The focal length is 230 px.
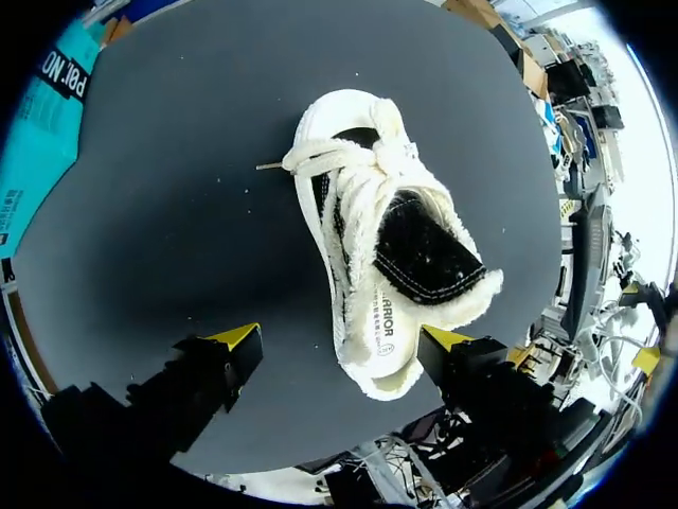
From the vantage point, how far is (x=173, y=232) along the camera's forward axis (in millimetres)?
148

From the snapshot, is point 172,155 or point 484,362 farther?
point 172,155

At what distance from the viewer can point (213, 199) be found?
15.6 cm

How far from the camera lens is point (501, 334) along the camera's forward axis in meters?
0.282

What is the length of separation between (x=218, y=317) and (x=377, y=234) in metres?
0.151

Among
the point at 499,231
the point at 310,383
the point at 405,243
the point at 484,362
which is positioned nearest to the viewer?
the point at 484,362

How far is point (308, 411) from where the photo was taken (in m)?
0.198

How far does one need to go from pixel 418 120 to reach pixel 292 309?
8.88 inches

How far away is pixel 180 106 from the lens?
5.24 inches

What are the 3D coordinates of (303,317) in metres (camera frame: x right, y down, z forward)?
(-0.033, 0.060, 0.186)

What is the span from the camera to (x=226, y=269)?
0.164 meters

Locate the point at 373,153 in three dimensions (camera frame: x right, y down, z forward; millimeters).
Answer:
(18, -52, 113)

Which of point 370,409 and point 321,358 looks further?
point 370,409

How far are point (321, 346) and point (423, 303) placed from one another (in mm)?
143

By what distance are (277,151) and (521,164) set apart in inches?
14.85

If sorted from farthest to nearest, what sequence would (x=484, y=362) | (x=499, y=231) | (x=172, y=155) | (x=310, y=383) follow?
(x=499, y=231) > (x=310, y=383) > (x=172, y=155) > (x=484, y=362)

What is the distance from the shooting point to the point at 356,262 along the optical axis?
0.339ft

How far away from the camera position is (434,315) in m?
0.075

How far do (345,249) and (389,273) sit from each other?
0.087 ft

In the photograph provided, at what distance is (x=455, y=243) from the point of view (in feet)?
0.291

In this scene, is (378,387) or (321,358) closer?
(378,387)

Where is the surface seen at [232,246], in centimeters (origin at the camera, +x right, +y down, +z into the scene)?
(-8.7, -0.2, 16.4)

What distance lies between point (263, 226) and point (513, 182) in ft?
1.141
